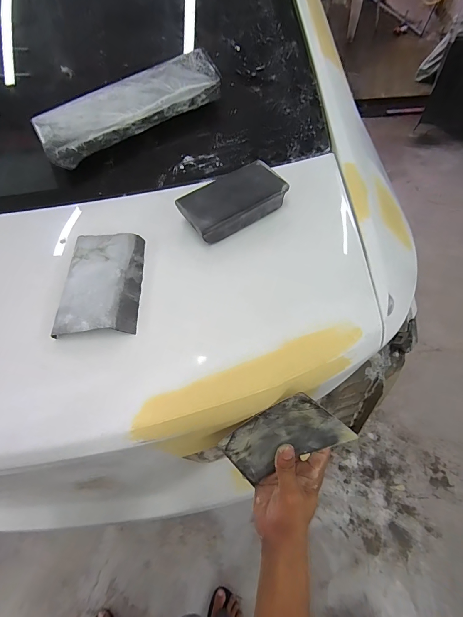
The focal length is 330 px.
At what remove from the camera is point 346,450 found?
135.9 cm

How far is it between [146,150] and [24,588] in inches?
58.89

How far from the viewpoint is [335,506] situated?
1.235 m

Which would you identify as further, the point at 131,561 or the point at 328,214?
the point at 131,561

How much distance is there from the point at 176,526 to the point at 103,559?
0.278 m

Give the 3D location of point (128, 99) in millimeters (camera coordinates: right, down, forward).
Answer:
(-156, -319, 501)

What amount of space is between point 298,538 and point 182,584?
1.083m

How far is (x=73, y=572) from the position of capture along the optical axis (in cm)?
118.5

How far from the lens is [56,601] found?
114.8 cm

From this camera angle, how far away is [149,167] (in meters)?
0.514

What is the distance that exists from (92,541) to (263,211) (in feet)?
4.566

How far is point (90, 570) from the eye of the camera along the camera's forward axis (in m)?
1.192

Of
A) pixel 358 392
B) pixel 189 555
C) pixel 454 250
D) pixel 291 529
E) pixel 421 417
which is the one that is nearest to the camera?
pixel 291 529

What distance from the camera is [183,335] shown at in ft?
1.247

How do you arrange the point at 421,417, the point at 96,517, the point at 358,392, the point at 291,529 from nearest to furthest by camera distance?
the point at 291,529
the point at 96,517
the point at 358,392
the point at 421,417

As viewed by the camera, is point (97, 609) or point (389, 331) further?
point (97, 609)

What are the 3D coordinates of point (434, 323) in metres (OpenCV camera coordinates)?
(1.010, 0.073, 1.639)

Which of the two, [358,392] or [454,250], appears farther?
[454,250]

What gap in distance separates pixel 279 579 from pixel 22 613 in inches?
51.66

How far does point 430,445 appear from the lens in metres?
1.327

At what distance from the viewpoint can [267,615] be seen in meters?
0.350

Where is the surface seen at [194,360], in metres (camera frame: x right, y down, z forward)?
(-0.041, 0.058, 0.363)

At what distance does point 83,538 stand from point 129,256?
51.58 inches
